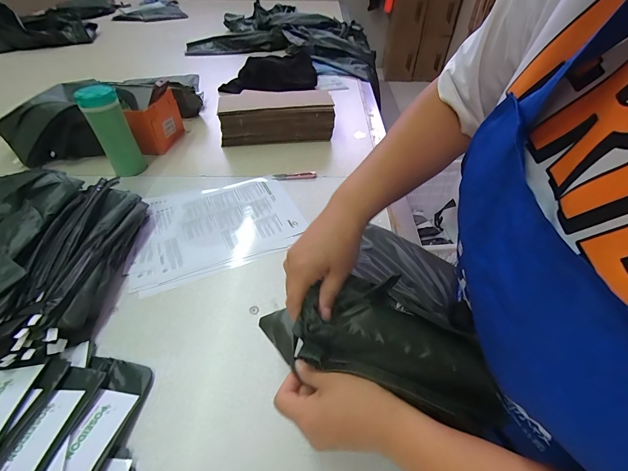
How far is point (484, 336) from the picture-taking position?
20.2 cm

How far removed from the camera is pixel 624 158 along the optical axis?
144 millimetres

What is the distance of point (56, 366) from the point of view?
39.4cm

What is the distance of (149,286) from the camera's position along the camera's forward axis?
503 millimetres

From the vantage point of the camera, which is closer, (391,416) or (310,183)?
(391,416)

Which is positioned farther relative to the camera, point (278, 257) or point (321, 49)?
point (321, 49)

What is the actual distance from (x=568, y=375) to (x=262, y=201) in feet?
1.87

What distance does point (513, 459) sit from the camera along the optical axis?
21.9cm

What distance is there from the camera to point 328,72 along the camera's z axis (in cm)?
126.9

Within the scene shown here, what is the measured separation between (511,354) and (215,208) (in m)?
0.57

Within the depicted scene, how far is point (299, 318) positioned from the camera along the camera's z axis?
1.024 feet

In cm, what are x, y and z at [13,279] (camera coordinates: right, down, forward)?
(-40.5, 6.0, 41.1)

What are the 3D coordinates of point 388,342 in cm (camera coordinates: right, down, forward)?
(6.8, 9.9, 28.1)

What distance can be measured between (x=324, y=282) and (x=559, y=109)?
0.744ft

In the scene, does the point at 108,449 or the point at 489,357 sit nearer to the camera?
the point at 489,357

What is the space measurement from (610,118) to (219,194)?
63.0 cm

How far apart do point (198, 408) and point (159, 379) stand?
6.8cm

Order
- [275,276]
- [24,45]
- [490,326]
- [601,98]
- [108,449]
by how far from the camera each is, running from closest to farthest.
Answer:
[601,98] → [490,326] → [108,449] → [275,276] → [24,45]

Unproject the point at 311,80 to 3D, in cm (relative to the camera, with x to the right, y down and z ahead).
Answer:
(-1.0, -58.2, 114.3)

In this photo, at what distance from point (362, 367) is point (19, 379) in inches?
16.86

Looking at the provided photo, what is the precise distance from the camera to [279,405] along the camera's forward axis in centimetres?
28.9

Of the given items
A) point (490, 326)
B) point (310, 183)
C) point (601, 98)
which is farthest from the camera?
point (310, 183)

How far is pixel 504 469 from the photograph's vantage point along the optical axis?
0.21 metres
